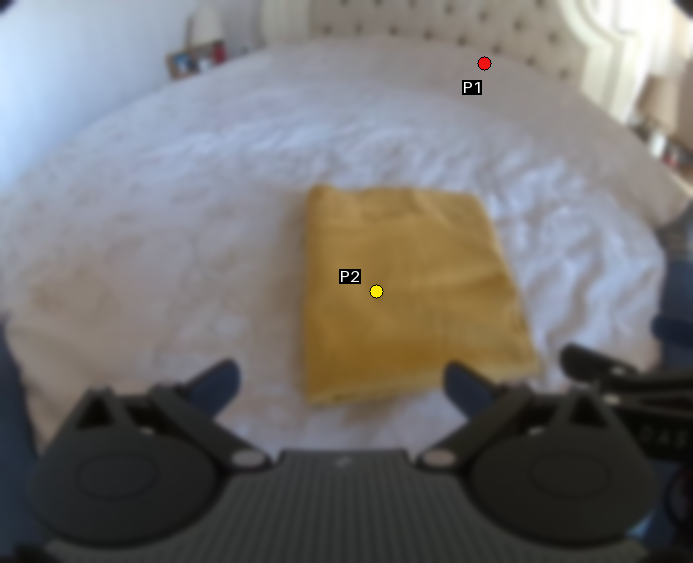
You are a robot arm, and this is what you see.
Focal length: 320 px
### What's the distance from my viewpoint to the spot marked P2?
276 millimeters

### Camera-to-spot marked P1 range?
920 millimeters

